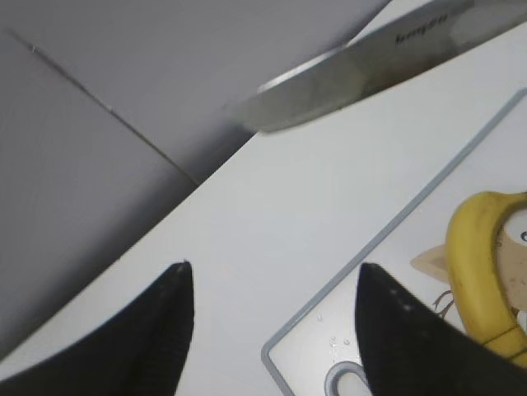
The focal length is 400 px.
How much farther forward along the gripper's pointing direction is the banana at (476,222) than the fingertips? ~19.9 centimetres
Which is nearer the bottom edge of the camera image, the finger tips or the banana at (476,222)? the finger tips
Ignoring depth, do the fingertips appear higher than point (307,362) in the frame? yes
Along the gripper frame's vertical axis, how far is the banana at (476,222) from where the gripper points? 7.2 centimetres down
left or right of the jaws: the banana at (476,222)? right
